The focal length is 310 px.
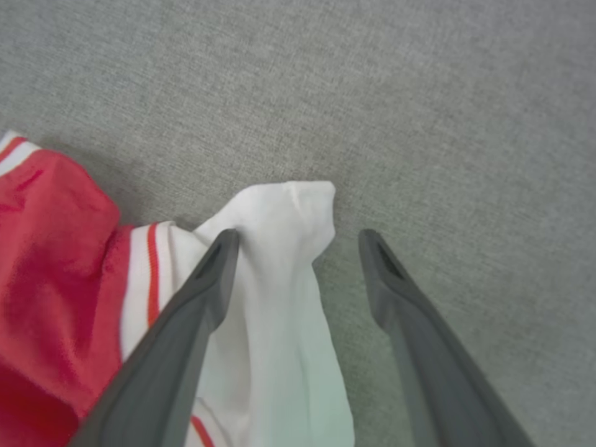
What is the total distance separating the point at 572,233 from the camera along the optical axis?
0.429ft

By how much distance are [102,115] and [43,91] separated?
2.6 centimetres

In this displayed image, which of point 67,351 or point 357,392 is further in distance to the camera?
point 357,392

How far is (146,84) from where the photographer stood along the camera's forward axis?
0.12 m

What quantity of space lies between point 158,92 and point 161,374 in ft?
0.34

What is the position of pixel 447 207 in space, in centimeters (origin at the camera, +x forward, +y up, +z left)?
(12.6, 0.7, -6.2)

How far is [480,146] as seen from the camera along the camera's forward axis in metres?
0.13

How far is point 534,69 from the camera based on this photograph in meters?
0.13

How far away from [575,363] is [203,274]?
169 millimetres

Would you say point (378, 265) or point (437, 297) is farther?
point (437, 297)

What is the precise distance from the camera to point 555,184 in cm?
12.9

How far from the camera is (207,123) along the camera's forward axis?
11.9cm

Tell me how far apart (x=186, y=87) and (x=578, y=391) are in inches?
8.66

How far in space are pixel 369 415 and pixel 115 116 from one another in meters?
0.16

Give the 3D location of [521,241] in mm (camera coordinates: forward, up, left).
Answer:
(129, -8, -96)

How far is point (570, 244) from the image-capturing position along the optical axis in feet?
0.43

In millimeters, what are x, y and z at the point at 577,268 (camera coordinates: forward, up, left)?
(132, -20, -125)

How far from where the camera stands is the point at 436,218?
0.13 m

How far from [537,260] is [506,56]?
0.293 ft

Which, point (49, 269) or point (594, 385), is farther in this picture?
point (594, 385)

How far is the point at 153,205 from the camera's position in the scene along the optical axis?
119 millimetres
